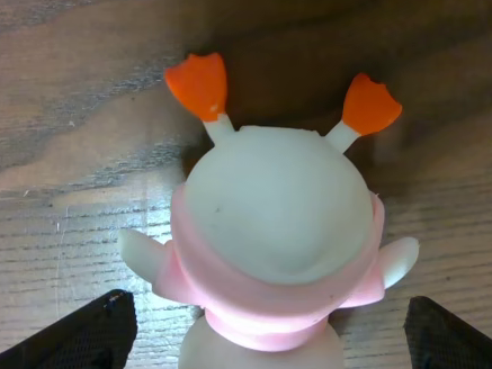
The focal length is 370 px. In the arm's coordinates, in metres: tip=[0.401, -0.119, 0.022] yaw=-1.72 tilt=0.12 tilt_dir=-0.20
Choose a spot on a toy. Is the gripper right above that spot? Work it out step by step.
Toy: at (273, 258)
Where the gripper would land: (267, 322)
Offset right in the picture ~ 0.001 m
Offset up in the picture ~ 0.026 m
Picture right, in the arm's axes = (cos(yaw), sin(yaw)) = (cos(-1.72), sin(-1.72)) = (-0.149, -0.989)
Picture up, in the arm's axes = (-sin(yaw), cos(yaw)) = (0.989, -0.149)
Move = offset right * picture right + offset up * picture up = 0.001 * (-0.149, -0.989) + 0.026 * (0.989, -0.149) = (0.026, -0.005) m
Goal = tip + move = (0.401, -0.119) + (0.026, -0.005) = (0.427, -0.124) m
Distance to move = sqrt(0.026**2 + (-0.005)**2) = 0.026 m
Lined up (within 0.02 m)? 0.026 >= 0.02, so no
